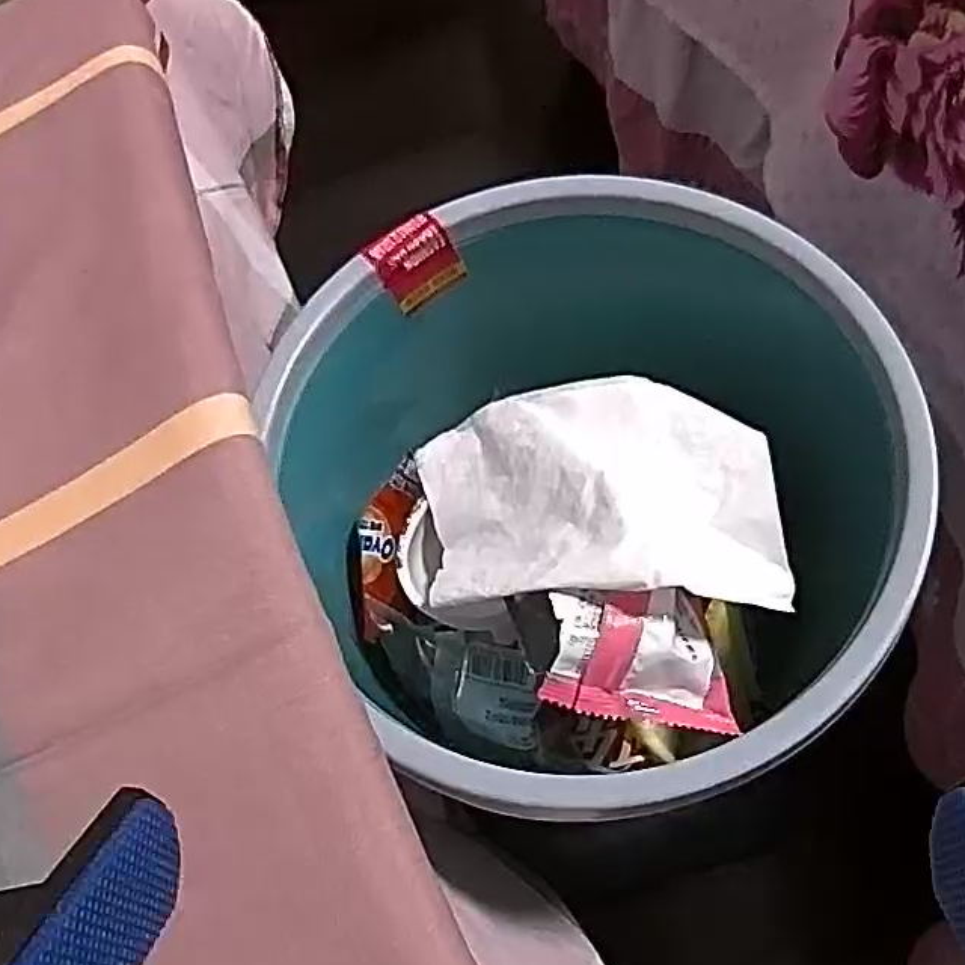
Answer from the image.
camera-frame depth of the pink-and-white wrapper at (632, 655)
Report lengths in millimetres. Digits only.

287

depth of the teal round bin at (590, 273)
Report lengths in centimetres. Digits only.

37.1

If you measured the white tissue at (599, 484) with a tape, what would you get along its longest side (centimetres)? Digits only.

12.5

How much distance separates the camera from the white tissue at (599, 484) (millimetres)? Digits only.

304

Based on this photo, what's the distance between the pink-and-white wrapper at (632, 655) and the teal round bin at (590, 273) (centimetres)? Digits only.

16.8

